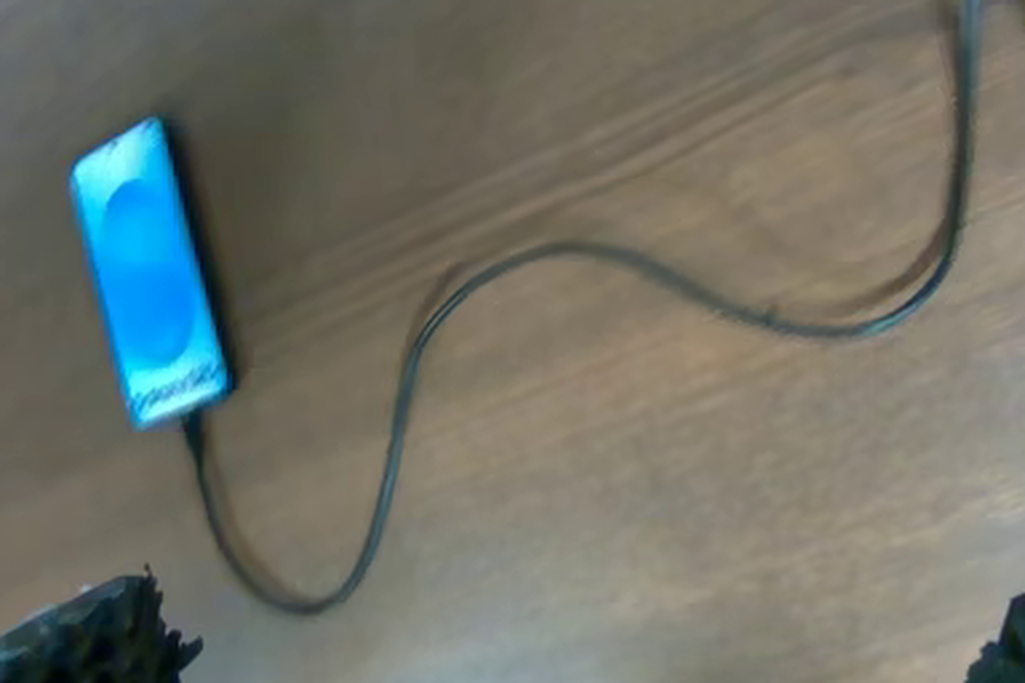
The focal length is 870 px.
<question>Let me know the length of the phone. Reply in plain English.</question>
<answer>In real life, the phone is about 6.2 inches long.</answer>
